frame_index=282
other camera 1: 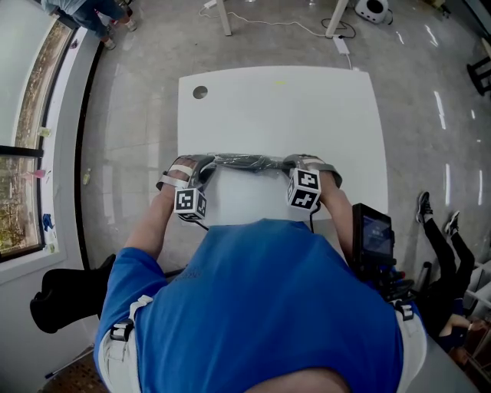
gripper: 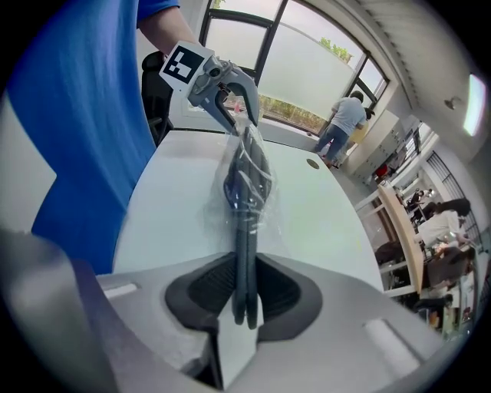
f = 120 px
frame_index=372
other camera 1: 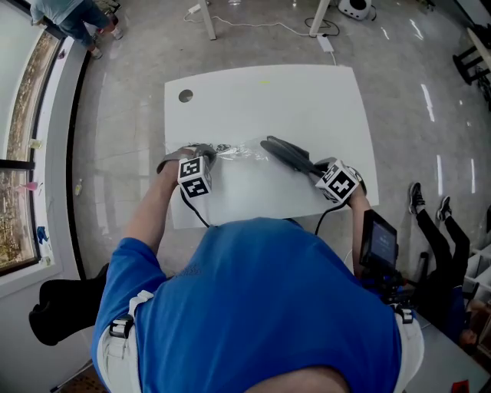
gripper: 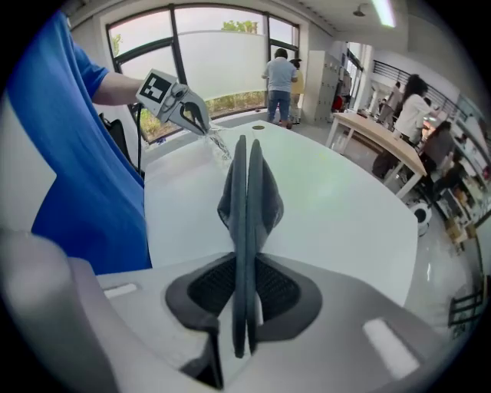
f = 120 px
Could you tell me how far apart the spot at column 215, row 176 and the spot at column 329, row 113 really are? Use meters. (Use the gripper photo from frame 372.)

4.140 m.

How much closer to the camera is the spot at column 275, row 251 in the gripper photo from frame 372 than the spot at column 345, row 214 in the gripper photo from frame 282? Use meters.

0.111 m.

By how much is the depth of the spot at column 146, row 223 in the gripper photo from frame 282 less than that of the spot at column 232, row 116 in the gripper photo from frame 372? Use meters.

1.856 m.

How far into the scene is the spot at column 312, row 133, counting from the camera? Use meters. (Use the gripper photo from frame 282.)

2.234 m.

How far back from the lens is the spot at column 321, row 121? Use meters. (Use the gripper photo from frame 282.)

2.007 m.

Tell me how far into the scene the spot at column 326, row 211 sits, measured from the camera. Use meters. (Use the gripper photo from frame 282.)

0.274 m.

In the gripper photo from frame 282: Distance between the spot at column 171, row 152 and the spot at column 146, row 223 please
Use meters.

0.193 m.

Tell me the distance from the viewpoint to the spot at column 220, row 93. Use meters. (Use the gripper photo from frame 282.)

0.169 m.

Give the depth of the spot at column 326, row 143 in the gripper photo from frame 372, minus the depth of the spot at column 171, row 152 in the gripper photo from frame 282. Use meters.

0.814 m.

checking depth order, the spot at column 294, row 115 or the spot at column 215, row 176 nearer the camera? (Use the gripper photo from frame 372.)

The spot at column 215, row 176.

